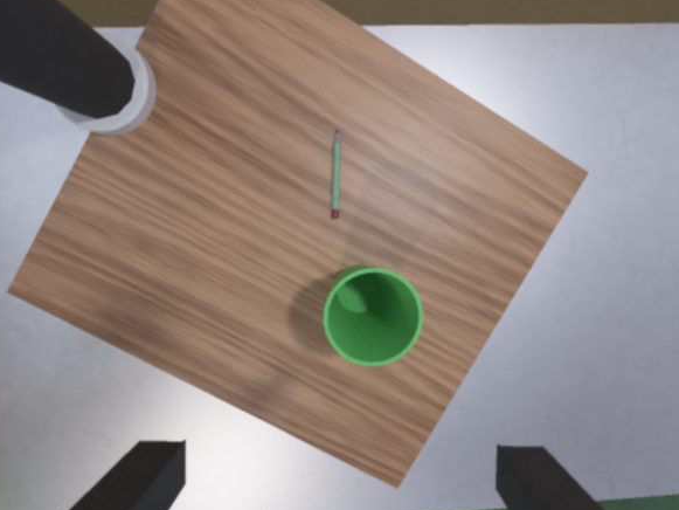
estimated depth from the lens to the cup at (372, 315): 15.0 in
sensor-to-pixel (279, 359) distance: 15.8 in
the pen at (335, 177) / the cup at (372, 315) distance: 5.6 in
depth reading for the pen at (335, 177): 14.9 in
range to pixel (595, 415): 16.7 in
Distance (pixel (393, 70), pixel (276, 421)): 15.1 in
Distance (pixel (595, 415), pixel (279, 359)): 14.2 in
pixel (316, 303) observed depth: 15.6 in
